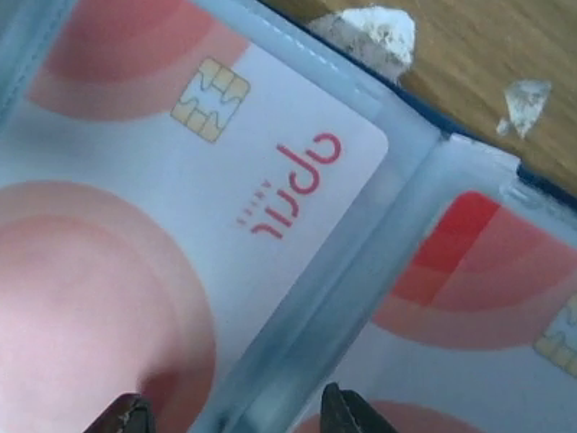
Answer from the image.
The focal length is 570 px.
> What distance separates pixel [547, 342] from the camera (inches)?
Around 3.5 inches.
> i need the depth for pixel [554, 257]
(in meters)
Around 0.089 meters.
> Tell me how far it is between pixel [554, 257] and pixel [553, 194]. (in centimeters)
Around 1.5 centimeters.
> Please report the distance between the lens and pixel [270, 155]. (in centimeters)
Around 8.9 centimeters.
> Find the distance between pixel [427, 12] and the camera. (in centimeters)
Around 9.9 centimeters.
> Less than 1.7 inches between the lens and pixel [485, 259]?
No.
